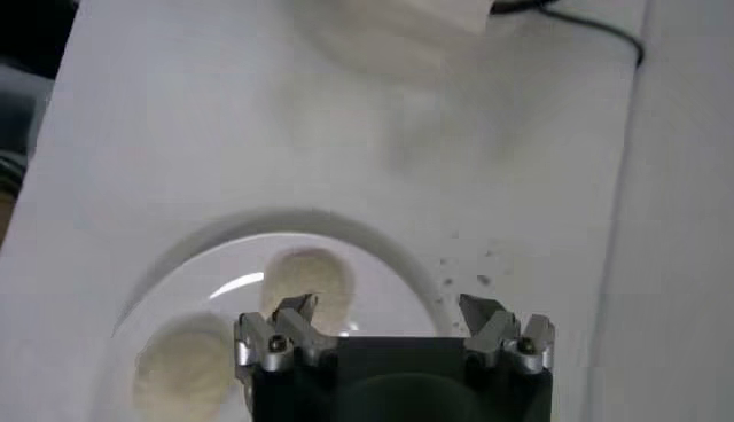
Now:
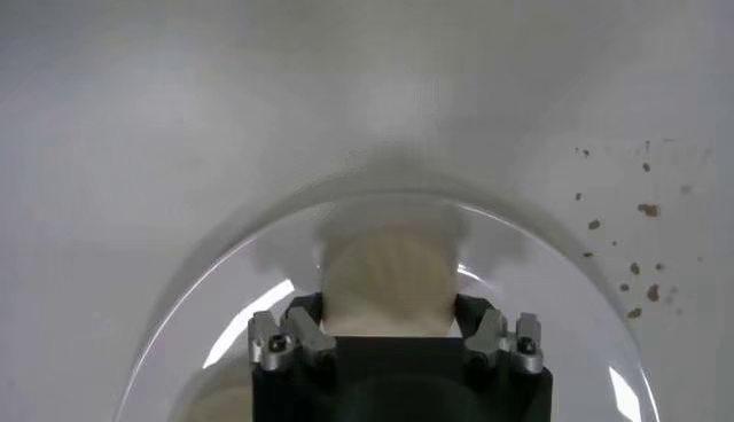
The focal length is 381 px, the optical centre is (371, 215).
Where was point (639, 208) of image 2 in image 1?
[478, 277]
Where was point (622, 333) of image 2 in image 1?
hidden
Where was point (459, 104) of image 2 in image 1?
[383, 185]
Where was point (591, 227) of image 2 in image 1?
[446, 282]
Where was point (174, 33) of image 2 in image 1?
[204, 88]
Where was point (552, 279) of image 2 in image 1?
[409, 309]
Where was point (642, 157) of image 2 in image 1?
[489, 246]
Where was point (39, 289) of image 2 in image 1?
[65, 241]
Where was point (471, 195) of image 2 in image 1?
[376, 245]
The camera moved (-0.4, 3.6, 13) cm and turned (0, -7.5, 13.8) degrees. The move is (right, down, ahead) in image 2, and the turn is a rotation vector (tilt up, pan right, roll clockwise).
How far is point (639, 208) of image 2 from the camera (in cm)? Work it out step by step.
Same point in image 1: (478, 277)
Lens distortion: small
With the camera's turn undone = (478, 277) rotated by (0, 7.5, -13.8) degrees = (546, 245)
Shift in x = 546 - 639 = -93 px
Pixels from centre = 546 - 371 = 175 px
Depth = (focal length * move right - pixels from centre * move ahead) / shift = (381 * (-0.4) - 175 * 13) / (-93) = (-152.4 - 2275) / (-93) = -2427.4 / (-93) = 26.1 cm
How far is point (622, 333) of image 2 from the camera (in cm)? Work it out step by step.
Same point in image 1: hidden, so can't triangulate
Depth by eye: about 22.5 cm
